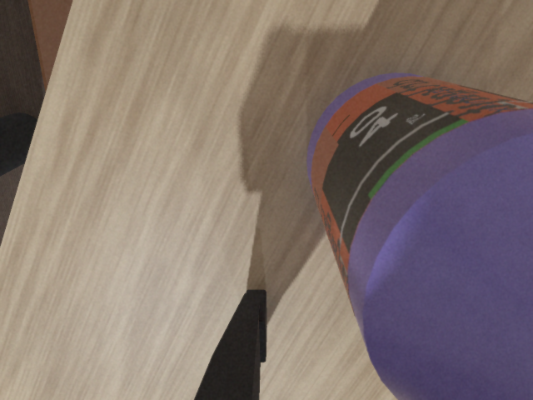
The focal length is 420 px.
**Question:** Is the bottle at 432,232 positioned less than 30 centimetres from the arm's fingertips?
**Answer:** Yep

